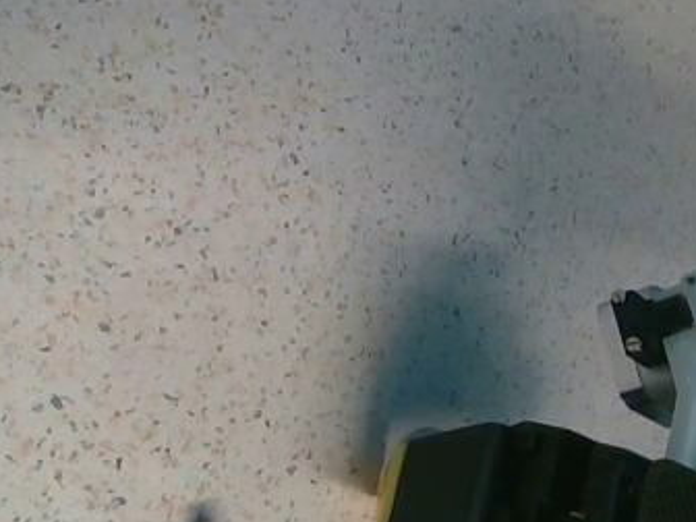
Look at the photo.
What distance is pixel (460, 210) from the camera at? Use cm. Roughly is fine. 37cm
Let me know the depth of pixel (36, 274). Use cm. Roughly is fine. 23cm
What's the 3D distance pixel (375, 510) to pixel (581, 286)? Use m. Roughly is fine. 0.18m
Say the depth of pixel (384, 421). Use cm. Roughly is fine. 33cm
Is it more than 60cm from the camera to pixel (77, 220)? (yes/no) no
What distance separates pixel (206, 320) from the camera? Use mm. 271mm
